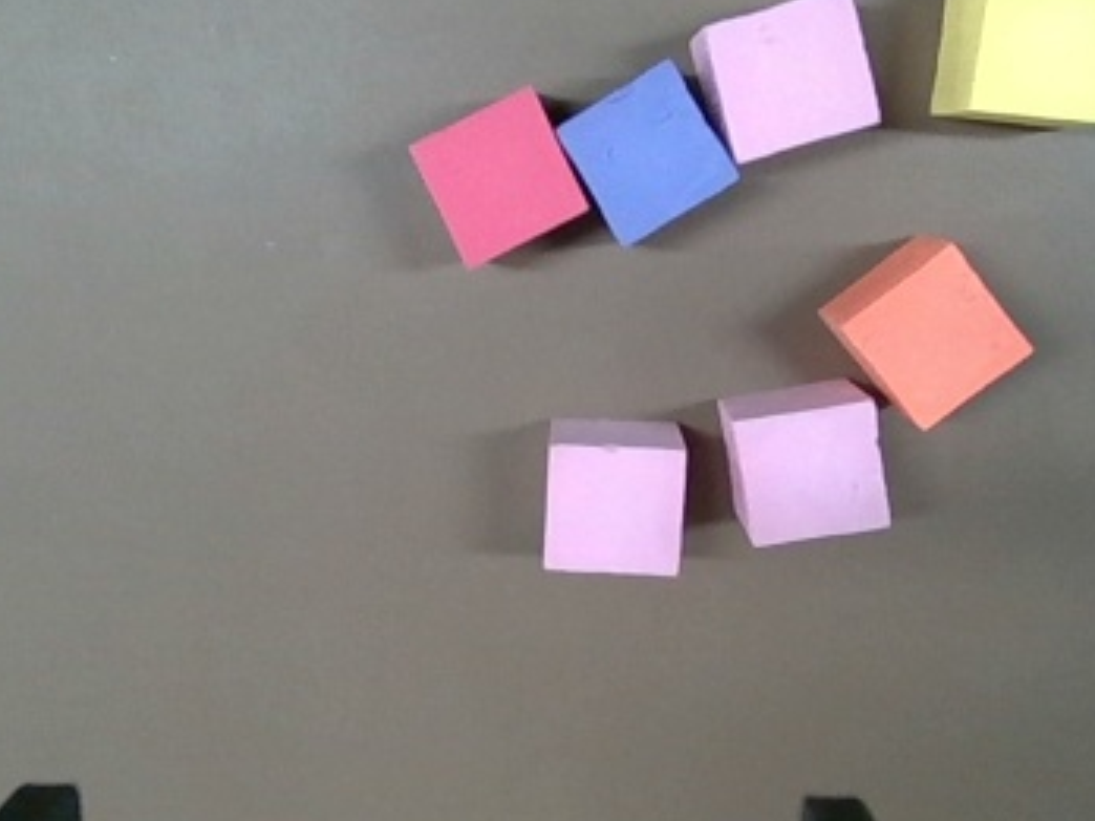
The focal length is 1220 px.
Operator: If the purple block at (800, 445) were pushed toward the left edge of the photo, would it get horizontally farther from the red block at (498, 177)?
Robot: No
Operator: A guess about which side of the pink block at (618, 470) the yellow block at (1036, 39) is on turned out correct. Which side was guessed, right or left?
Robot: Right
